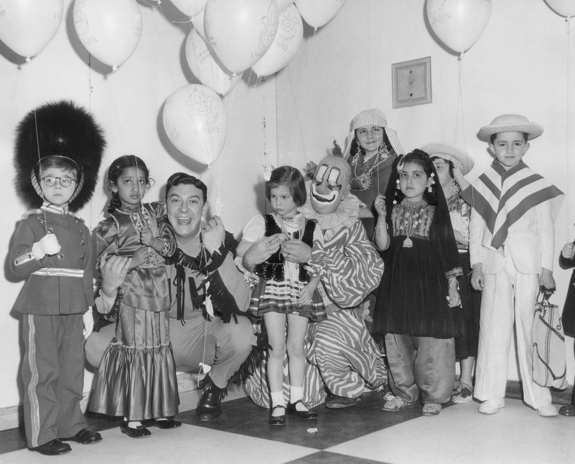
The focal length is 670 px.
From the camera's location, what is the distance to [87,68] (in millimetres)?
3762

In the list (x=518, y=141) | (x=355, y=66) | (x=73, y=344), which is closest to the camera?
(x=73, y=344)

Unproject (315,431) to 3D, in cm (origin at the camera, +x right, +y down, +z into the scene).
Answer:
(13, 92, 312)

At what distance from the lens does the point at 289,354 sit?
11.1 ft

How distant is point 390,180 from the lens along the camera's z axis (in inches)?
146

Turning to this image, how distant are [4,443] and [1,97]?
5.47 feet

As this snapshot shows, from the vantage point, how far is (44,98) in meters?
3.54

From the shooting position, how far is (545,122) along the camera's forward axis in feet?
12.4

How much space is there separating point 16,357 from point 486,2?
3.10m

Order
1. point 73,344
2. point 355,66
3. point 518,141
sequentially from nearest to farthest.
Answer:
point 73,344
point 518,141
point 355,66

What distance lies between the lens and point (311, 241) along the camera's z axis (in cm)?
344

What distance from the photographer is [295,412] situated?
3.39 m

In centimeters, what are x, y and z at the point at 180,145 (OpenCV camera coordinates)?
(-55, -45, 350)

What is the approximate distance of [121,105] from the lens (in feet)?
12.9

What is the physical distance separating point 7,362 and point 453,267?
2337mm

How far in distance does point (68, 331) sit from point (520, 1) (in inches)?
120

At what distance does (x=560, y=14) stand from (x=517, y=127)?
744 mm

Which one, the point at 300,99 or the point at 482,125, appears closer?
the point at 482,125

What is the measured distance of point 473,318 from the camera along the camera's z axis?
12.4ft

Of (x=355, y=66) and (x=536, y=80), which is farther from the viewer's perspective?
(x=355, y=66)

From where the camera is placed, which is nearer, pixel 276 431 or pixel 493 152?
pixel 276 431

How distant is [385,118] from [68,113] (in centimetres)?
184

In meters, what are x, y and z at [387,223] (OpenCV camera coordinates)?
(0.54, -0.05, 3.67)
